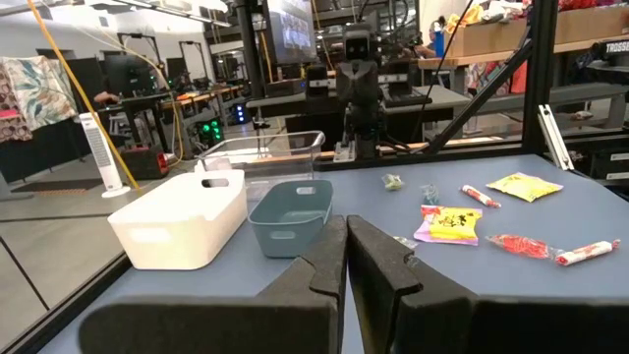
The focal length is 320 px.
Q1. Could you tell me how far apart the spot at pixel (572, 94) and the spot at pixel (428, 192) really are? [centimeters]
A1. approx 205.1 cm

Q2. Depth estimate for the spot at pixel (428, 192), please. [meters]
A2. Approximately 0.533 m.

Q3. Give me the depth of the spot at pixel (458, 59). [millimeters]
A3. It's 1796 mm away.

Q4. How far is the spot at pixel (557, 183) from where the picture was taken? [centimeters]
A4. Roughly 53.7 cm from the viewpoint.

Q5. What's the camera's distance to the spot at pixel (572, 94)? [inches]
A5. 76.4 in or so.

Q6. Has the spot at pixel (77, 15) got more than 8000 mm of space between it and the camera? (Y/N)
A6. N

